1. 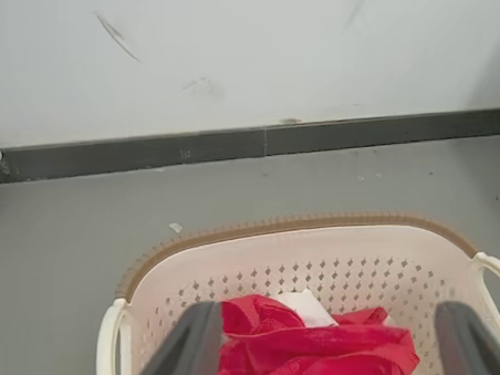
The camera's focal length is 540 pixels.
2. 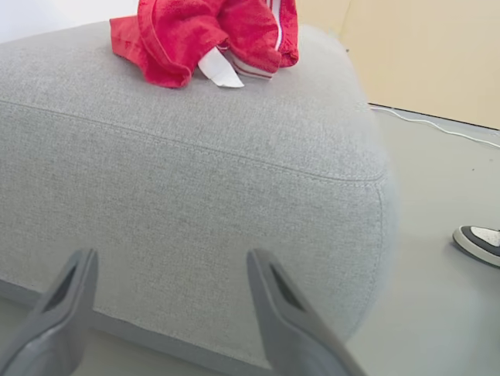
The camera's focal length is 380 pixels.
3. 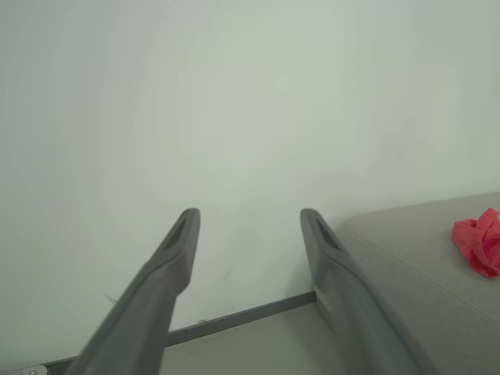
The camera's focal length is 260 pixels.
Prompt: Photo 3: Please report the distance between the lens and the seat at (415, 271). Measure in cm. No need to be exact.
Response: About 46 cm.

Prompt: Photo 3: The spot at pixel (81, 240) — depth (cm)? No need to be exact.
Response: About 47 cm.

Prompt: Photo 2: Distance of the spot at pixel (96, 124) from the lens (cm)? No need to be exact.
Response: About 33 cm.

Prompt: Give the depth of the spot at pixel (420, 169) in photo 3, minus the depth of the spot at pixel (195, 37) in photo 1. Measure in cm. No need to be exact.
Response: 14 cm.

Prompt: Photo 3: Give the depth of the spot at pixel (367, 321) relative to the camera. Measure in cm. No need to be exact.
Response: About 6 cm.

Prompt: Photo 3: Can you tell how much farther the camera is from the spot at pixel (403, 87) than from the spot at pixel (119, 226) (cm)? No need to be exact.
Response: About 14 cm.

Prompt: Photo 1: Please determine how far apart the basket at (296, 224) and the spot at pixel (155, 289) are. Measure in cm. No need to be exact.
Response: About 12 cm.

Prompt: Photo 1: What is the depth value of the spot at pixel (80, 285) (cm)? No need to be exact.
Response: About 59 cm.

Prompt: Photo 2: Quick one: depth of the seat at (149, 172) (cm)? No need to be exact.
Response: About 32 cm.

